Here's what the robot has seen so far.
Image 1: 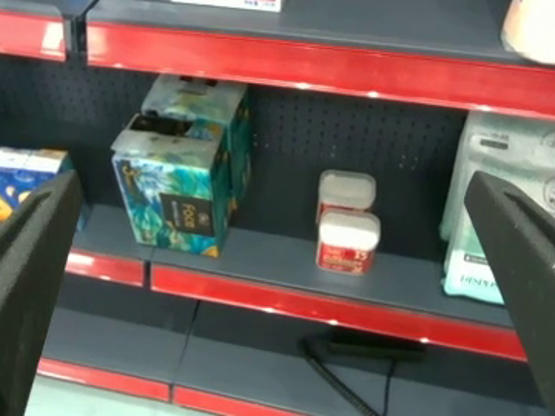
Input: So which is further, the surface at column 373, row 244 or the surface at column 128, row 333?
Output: the surface at column 128, row 333
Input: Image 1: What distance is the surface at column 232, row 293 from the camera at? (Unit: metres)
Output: 0.715 m
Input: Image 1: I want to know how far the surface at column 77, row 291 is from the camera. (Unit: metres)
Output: 1.036 m
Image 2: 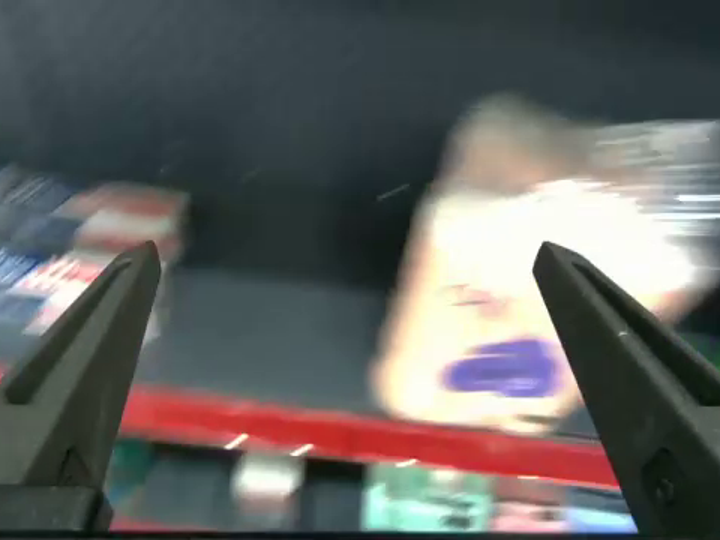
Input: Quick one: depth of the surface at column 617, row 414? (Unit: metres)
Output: 0.099 m
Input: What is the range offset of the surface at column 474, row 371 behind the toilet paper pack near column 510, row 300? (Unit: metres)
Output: 0.056 m
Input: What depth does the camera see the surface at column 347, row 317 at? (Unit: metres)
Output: 0.455 m
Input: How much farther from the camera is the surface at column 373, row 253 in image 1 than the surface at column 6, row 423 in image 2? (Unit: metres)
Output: 0.688 m
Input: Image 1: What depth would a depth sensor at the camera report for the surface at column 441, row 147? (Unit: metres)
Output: 0.838 m
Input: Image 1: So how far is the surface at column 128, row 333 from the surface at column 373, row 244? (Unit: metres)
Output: 0.558 m
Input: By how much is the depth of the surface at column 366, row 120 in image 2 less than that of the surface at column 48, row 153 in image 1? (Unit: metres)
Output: 0.134 m
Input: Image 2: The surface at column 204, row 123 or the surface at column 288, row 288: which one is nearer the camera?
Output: the surface at column 288, row 288
